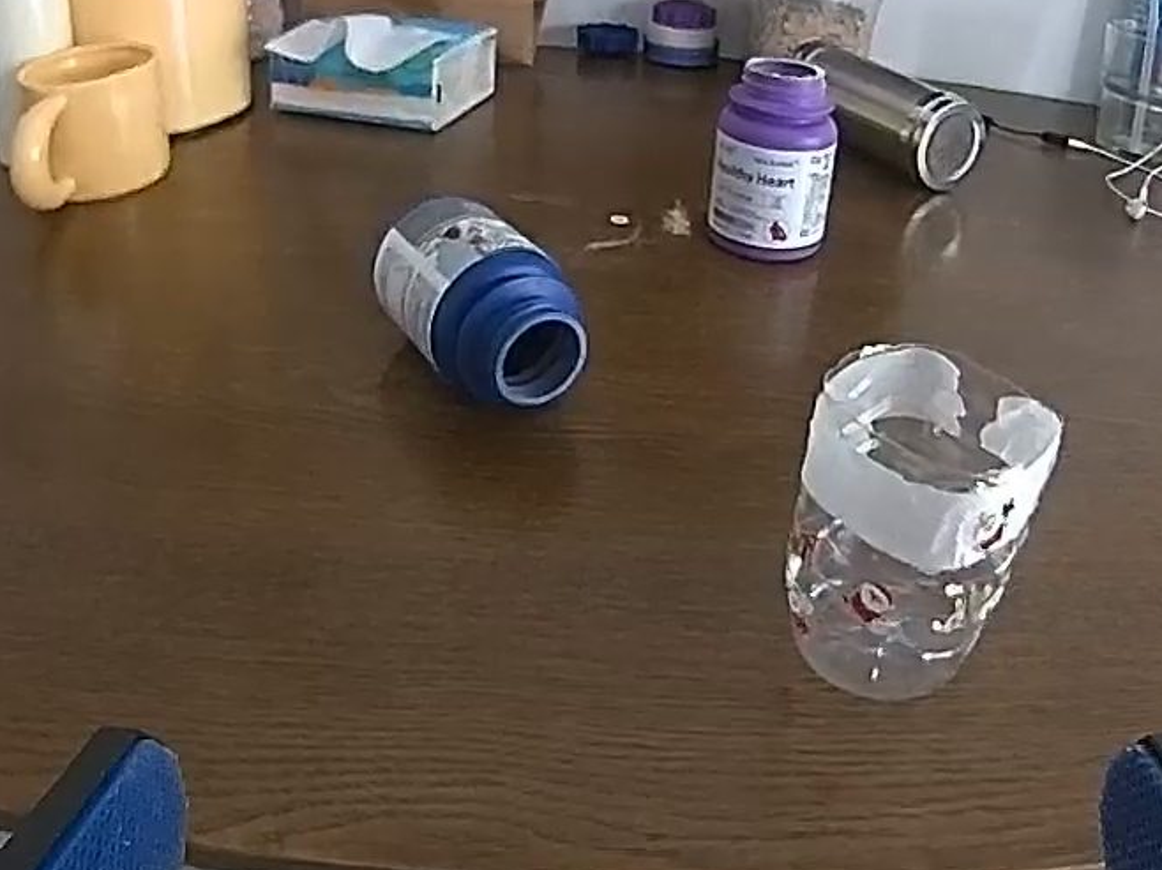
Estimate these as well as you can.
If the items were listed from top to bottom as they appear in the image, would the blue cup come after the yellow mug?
Yes

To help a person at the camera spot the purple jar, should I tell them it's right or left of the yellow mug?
Right

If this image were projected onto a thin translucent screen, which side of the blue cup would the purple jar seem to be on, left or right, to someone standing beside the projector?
Right

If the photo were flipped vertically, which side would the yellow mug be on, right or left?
Left

